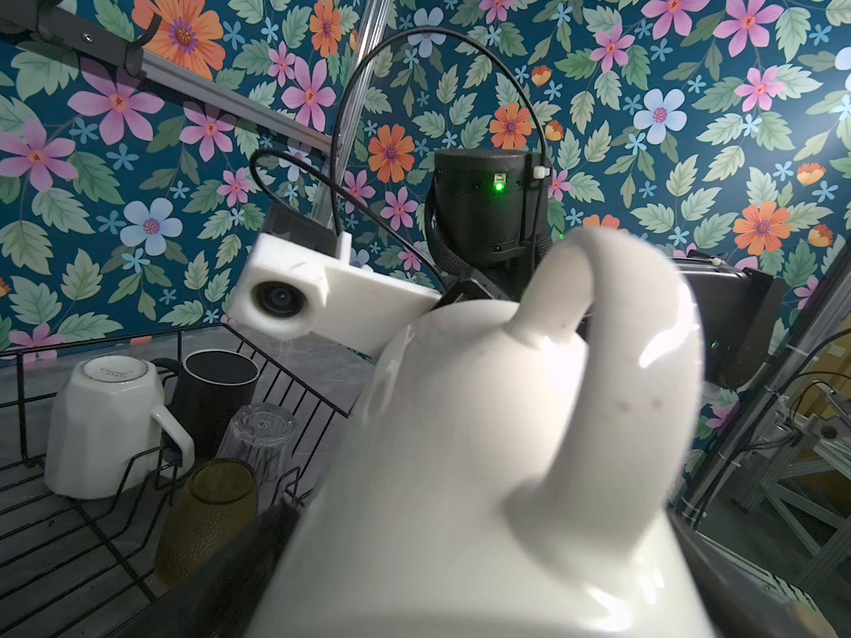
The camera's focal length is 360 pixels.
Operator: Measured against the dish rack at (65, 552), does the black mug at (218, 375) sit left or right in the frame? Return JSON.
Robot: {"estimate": "right"}
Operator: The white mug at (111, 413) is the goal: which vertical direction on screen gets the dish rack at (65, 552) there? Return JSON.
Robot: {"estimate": "up"}
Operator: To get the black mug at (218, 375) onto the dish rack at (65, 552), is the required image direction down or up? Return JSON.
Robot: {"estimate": "down"}
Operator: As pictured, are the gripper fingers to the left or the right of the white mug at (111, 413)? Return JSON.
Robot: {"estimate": "right"}
